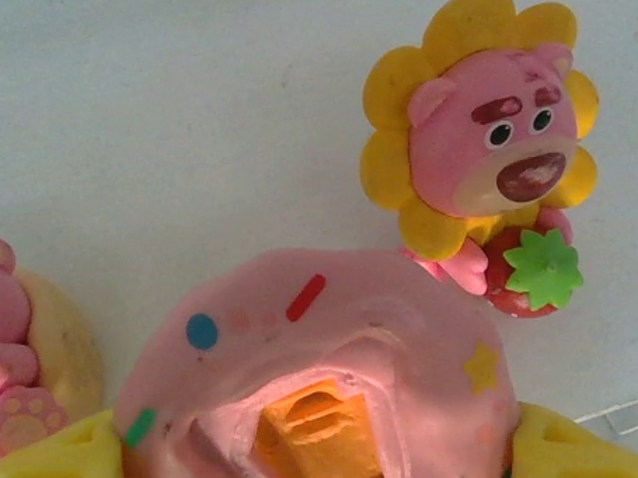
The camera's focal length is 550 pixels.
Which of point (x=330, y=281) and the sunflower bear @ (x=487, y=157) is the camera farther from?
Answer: sunflower bear @ (x=487, y=157)
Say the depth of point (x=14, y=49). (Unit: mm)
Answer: 190
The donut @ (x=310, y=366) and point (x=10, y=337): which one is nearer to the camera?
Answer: donut @ (x=310, y=366)
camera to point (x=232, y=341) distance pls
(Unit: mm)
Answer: 73
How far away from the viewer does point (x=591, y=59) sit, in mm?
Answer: 179
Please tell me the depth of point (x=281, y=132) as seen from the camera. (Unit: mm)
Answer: 169
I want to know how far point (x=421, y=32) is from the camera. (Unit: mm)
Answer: 187
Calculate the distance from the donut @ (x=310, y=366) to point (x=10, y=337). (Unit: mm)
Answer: 73
